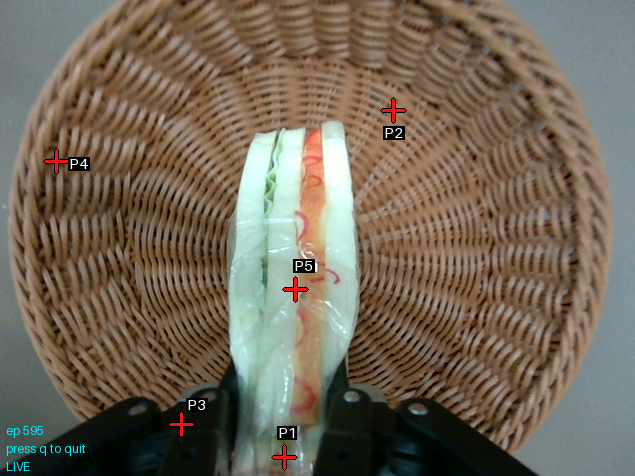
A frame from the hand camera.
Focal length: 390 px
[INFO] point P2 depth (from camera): 211mm
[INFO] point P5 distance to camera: 141mm
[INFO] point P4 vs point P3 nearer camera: Point P3
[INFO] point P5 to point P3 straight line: 58mm
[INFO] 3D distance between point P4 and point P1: 174mm
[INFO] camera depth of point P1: 124mm
